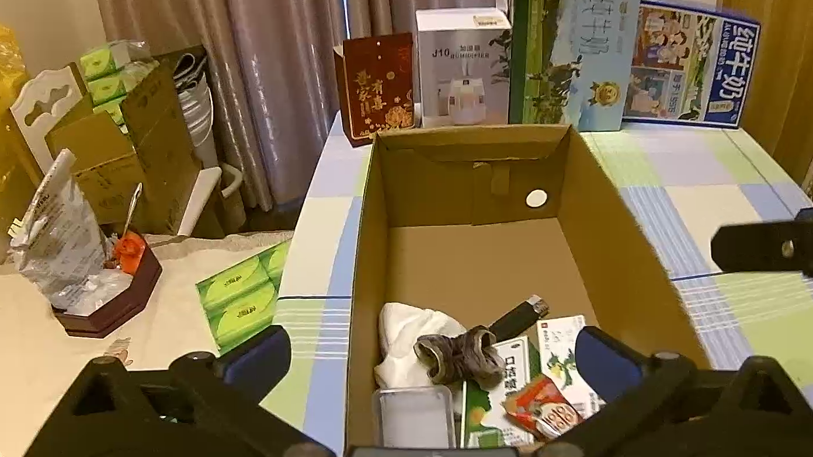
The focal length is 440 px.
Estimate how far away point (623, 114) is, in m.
0.711
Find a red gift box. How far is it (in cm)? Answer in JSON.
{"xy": [378, 87], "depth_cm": 62.3}
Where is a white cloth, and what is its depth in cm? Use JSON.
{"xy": [413, 327], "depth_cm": 34.2}
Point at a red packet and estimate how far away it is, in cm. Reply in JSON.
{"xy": [541, 408], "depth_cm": 26.4}
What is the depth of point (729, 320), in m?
0.385
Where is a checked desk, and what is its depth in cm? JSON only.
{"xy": [737, 181], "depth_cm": 57.6}
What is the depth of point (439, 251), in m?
0.487
